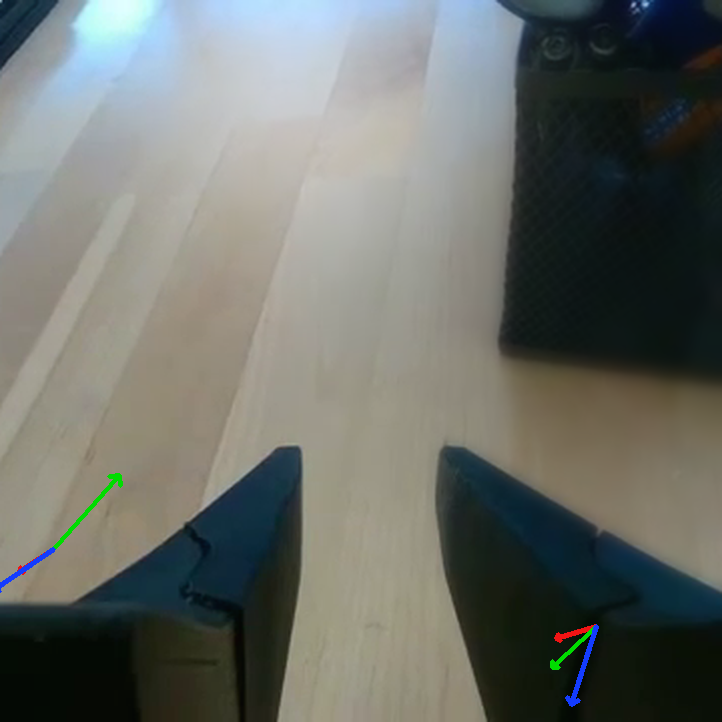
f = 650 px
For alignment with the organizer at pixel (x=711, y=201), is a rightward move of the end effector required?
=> Yep
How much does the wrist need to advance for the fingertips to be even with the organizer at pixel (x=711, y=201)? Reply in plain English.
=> 2.5 in or so.
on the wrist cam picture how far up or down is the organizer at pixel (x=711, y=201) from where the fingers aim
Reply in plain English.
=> 1.6 in up in the wrist view.
